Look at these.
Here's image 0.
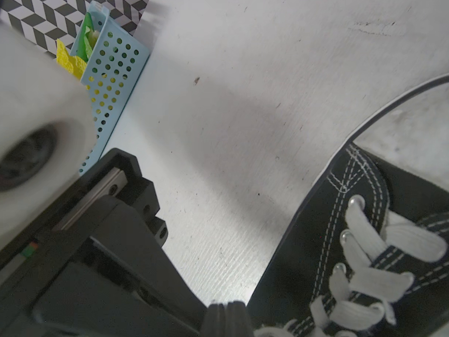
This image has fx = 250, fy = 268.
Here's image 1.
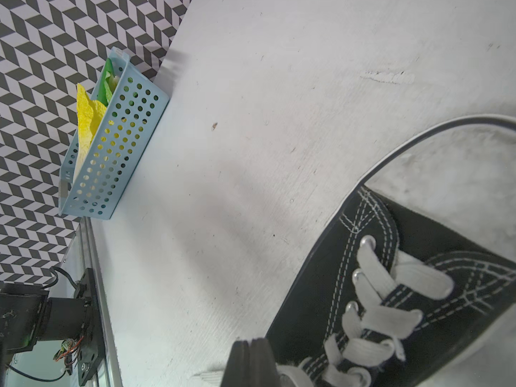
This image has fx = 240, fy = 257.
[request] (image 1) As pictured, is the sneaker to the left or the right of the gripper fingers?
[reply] right
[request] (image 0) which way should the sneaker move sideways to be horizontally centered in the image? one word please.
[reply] left
